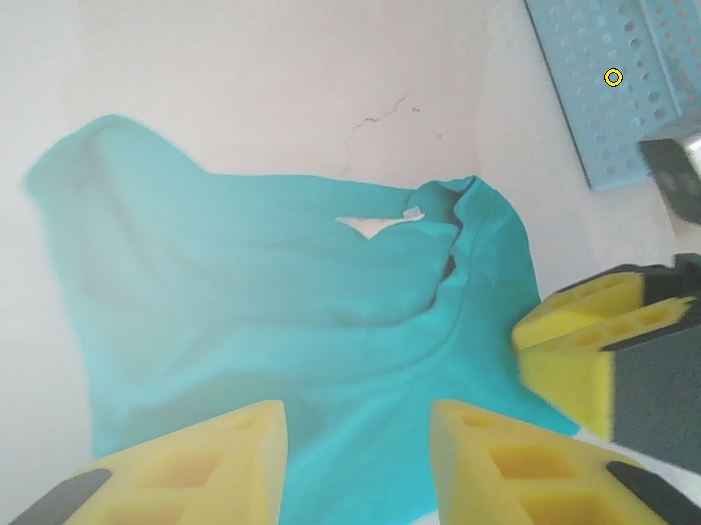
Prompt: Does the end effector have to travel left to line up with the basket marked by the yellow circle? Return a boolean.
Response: False

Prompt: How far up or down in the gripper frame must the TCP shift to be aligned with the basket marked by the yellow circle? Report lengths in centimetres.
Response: up by 5.7

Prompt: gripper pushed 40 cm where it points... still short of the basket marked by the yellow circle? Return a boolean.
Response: False

